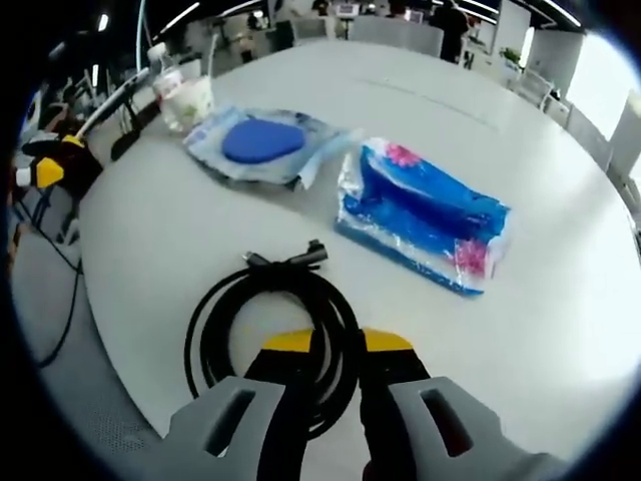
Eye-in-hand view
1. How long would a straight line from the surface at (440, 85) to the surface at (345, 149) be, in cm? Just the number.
36.1
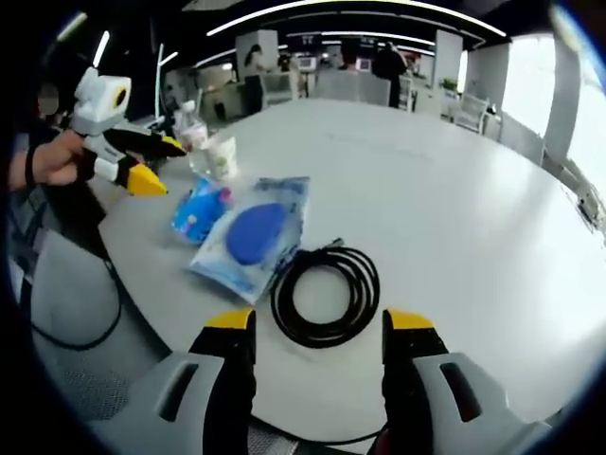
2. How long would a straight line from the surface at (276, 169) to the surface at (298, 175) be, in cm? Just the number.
5.7
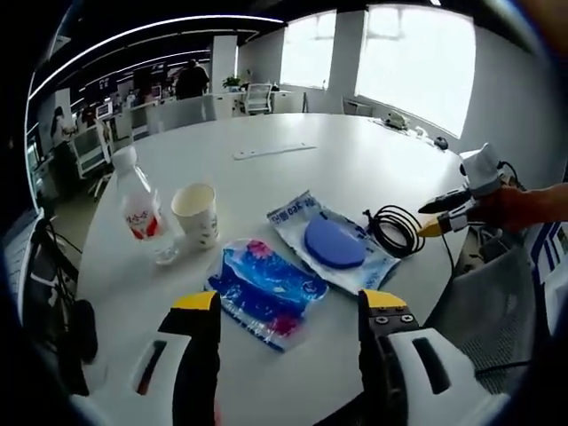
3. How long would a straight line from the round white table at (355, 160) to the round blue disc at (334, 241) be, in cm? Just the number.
39.9
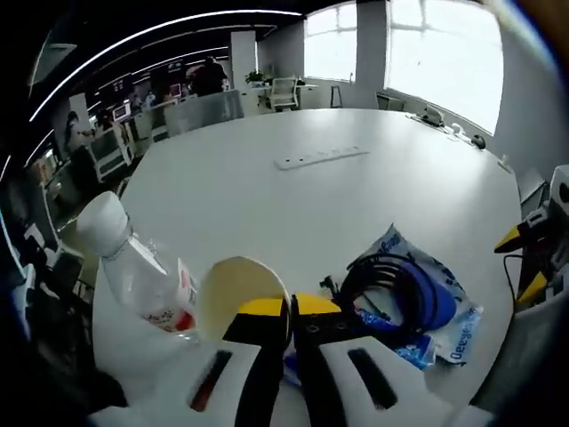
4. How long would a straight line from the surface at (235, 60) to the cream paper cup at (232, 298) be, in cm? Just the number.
601.8
